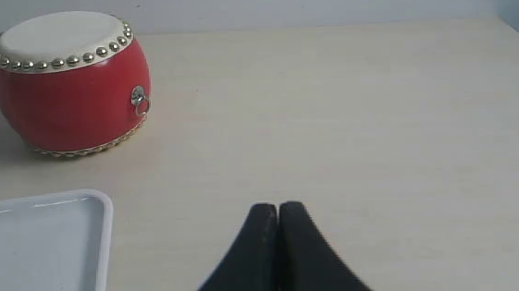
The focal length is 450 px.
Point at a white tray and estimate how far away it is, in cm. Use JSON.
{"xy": [43, 246], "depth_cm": 34.5}
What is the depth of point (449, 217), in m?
0.367
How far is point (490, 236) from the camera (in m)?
0.350
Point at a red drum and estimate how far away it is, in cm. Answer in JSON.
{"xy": [71, 81], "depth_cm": 38.5}
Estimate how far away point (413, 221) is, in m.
0.364
